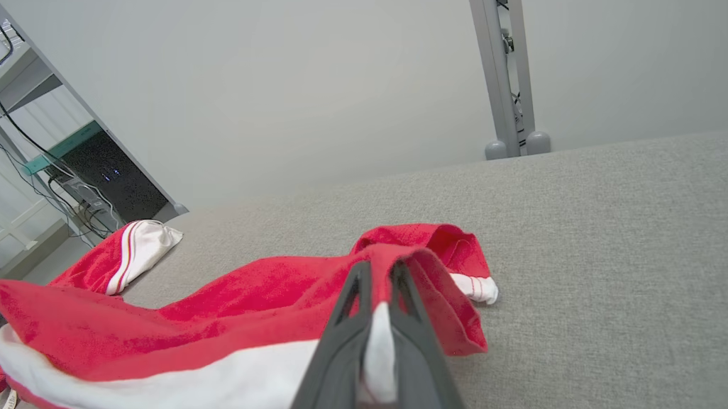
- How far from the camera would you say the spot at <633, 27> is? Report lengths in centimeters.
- Roughly 46.1 cm.
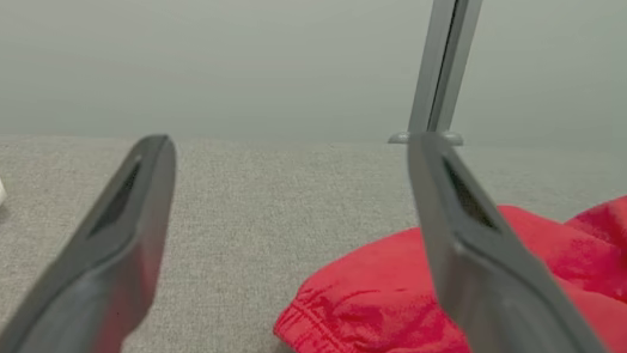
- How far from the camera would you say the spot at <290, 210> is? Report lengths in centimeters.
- Roughly 38.8 cm.
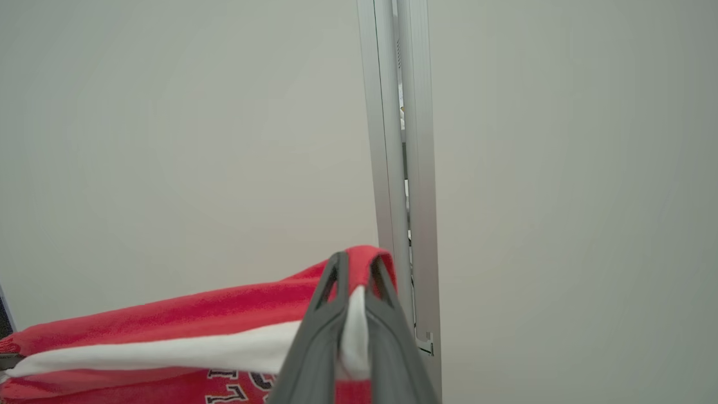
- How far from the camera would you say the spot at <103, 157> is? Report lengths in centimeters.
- Roughly 48.7 cm.
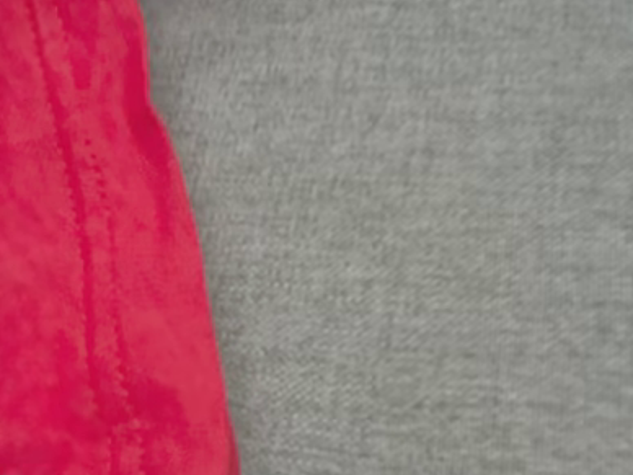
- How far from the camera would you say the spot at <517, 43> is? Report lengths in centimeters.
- Roughly 13.5 cm.
